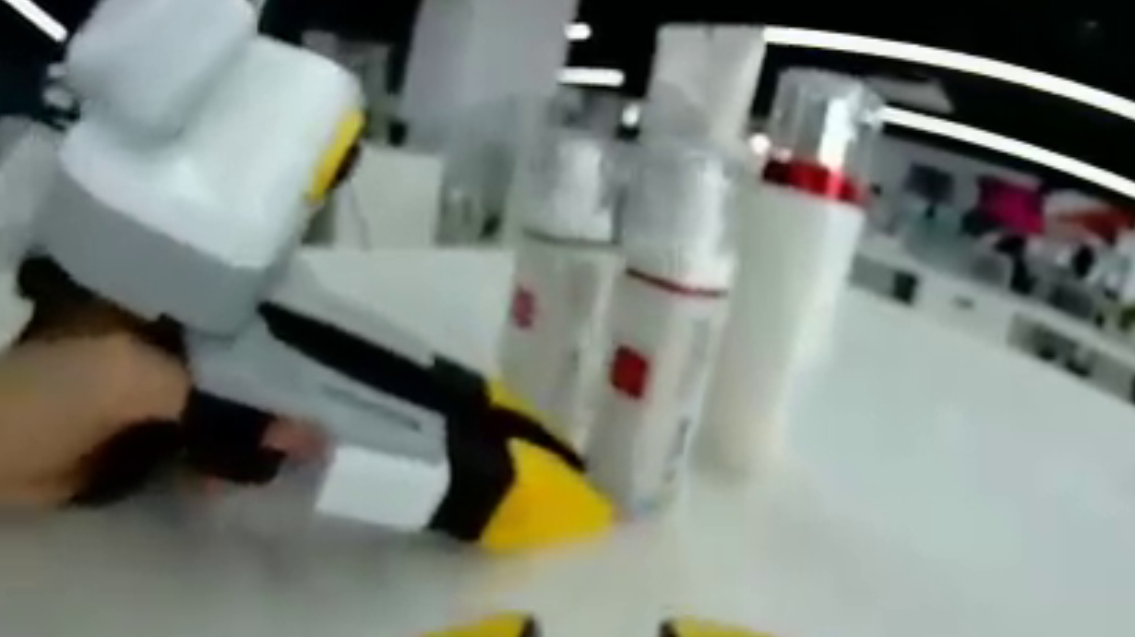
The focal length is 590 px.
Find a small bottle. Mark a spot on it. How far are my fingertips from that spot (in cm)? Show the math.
Where the fingertips would meet: at (653, 604), depth: about 12.8 cm
Small bottle: at (671, 297), depth: about 17.5 cm
Forward = object depth - fingertip depth = 17.5 - 12.8 = 4.7 cm
Right of the fingertips: about 0.9 cm
Down from the fingertips: about -7.5 cm
Distance = sqrt(forward^2 + right^2 + down^2) = sqrt(4.7^2 + 0.9^2 + (-7.5)^2) = 8.9 cm
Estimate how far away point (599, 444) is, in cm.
20.2
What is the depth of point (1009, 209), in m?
3.545
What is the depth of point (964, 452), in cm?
31.5
